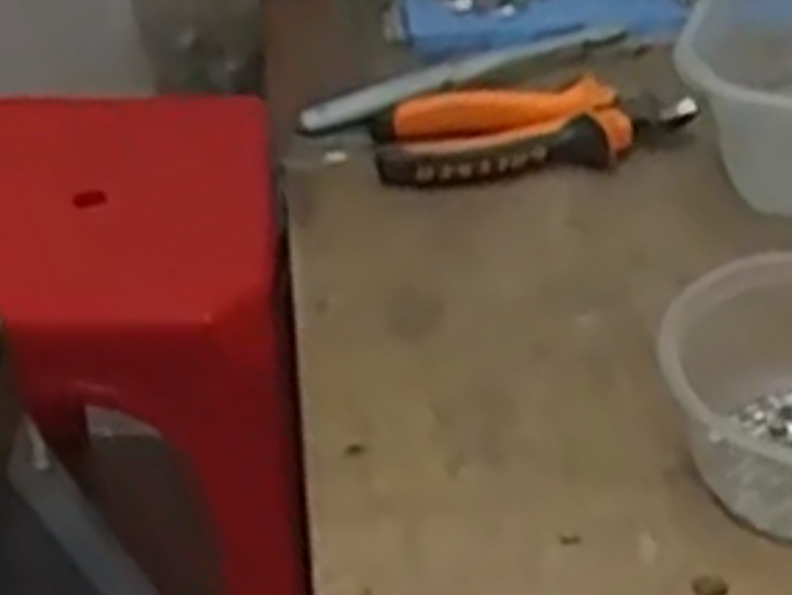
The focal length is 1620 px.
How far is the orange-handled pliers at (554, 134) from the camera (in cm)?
76.2
